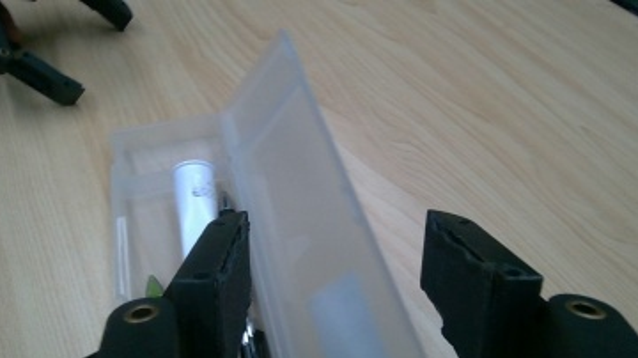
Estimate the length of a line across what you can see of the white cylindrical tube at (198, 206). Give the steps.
True span ~ 2.2 cm
Edges: (178, 209), (217, 205)
Apparent span = sqrt((217 - 178)**2 + (209 - 205)**2) = 39 px
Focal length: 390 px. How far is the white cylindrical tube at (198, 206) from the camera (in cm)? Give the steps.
Depth = focal length * true span / apparent span = 390 * 2.2 / 39 = 22.0 cm
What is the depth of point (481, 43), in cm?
35.0
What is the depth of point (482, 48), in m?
0.346
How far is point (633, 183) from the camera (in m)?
0.271
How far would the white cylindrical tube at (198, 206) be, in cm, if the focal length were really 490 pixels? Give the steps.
Depth = focal length * true span / apparent span = 490 * 2.2 / 39 = 27.6 cm
